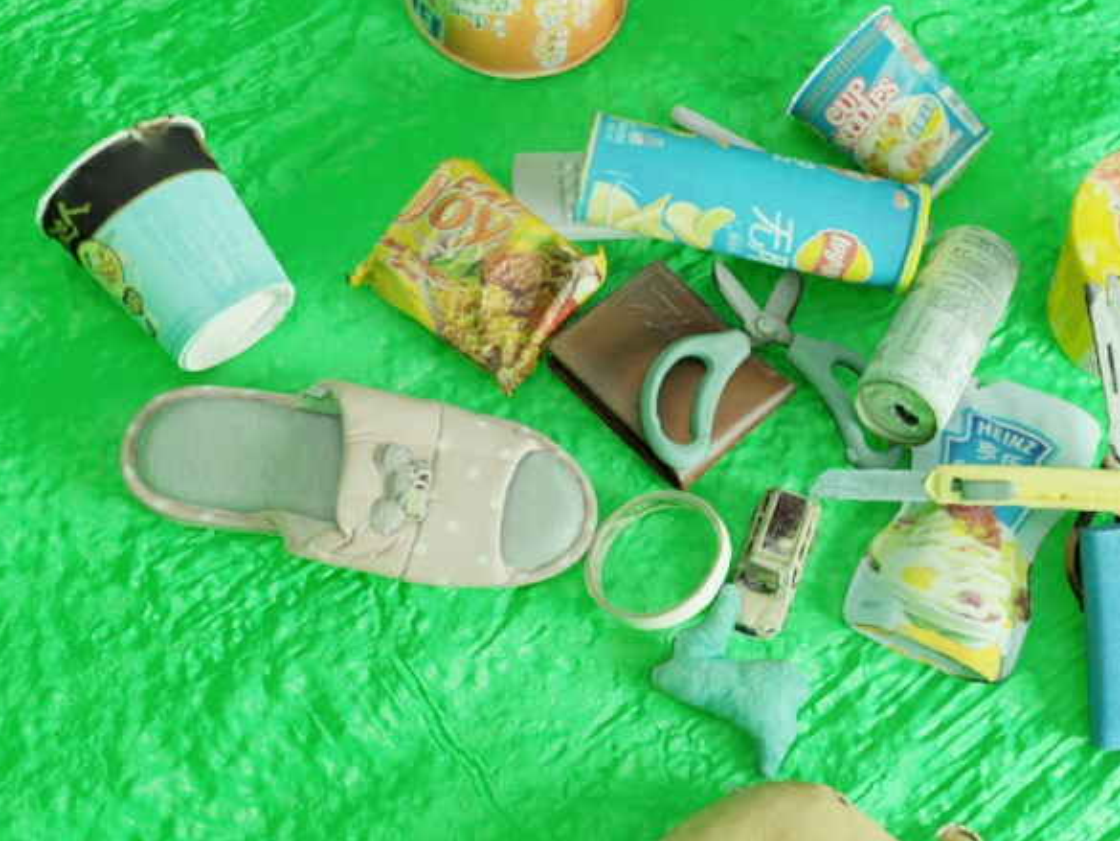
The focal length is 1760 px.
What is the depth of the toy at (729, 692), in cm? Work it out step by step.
Endpoints: (676, 633), (796, 735)
True size ≈ 9.0 cm
Size in pixels = √((796 − 676)² + (735 − 633)²) = 157 px
Distance from the camera = focal length × true size ÷ size in pixels = 1760 × 9.0 ÷ 157 = 100.9 cm
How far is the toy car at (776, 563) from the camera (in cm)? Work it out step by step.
Endpoints: (794, 492), (749, 635)
True size ≈ 8.9 cm
Size in pixels = √((794 − 749)² + (635 − 492)²) = 150 px
Distance from the camera = focal length × true size ÷ size in pixels = 1760 × 8.9 ÷ 150 = 104.4 cm
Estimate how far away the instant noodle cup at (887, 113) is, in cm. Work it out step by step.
Endpoints: (829, 51), (965, 168)
True size ≈ 11.6 cm
Size in pixels = √((965 − 829)² + (168 − 51)²) = 179 px
Distance from the camera = focal length × true size ÷ size in pixels = 1760 × 11.6 ÷ 179 = 114.1 cm
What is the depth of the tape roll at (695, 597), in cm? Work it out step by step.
Endpoints: (584, 559), (731, 559)
True size ≈ 8.5 cm
Size in pixels = 731 − 584 = 147 px
Distance from the camera = focal length × true size ÷ size in pixels = 1760 × 8.5 ÷ 147 = 101.8 cm
